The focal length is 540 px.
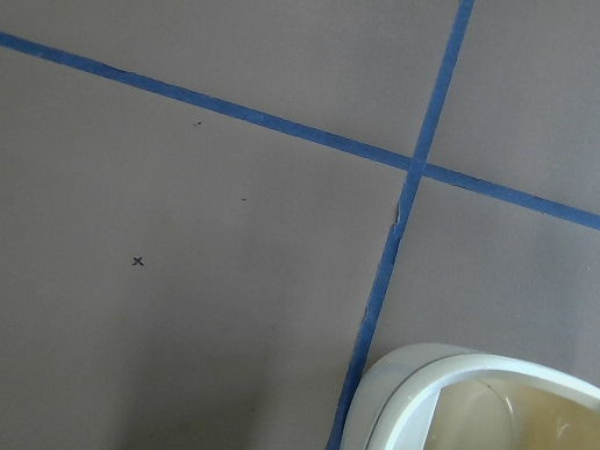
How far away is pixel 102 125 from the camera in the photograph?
15.45 inches

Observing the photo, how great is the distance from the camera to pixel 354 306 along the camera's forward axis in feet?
1.234

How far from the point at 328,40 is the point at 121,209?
0.196 meters

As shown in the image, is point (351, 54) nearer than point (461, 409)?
No

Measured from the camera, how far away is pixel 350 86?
39.6 cm

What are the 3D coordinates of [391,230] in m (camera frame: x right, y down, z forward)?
(0.065, 0.004, 0.383)

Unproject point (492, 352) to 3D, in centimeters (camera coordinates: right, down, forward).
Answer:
(13.3, 8.8, 37.2)

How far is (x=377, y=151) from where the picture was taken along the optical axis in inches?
15.34

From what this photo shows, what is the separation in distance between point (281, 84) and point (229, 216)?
10.5 cm

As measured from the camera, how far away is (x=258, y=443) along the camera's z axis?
1.195 feet

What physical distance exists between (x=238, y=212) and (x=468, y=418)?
0.211 meters

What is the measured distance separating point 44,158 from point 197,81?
0.405 feet

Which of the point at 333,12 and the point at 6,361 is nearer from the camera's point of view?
the point at 6,361

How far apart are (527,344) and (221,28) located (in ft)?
1.040

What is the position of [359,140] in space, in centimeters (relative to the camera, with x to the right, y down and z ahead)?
(4.4, -6.2, 39.1)

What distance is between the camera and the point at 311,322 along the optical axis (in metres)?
0.375

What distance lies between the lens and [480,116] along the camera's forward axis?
39.3 centimetres

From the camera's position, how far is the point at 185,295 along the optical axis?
377 millimetres

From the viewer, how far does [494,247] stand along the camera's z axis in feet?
1.251

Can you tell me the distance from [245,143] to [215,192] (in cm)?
4.2
